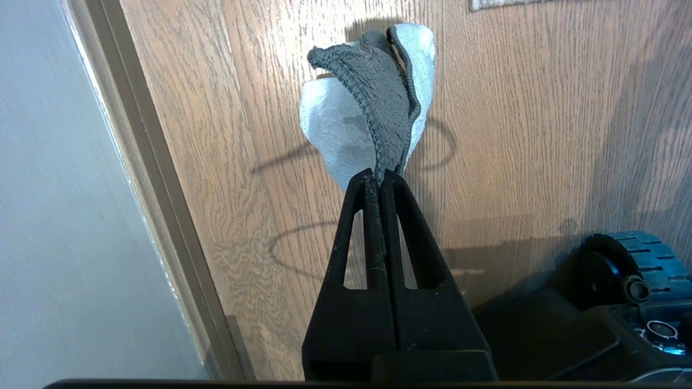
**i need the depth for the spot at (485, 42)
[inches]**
16.4 inches

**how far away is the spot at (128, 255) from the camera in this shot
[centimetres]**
40.8 centimetres

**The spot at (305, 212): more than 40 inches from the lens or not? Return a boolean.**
false

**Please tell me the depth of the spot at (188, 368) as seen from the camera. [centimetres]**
51.5 centimetres

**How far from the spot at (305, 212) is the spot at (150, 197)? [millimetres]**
200 millimetres

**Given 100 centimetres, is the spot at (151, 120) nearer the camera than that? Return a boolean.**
true

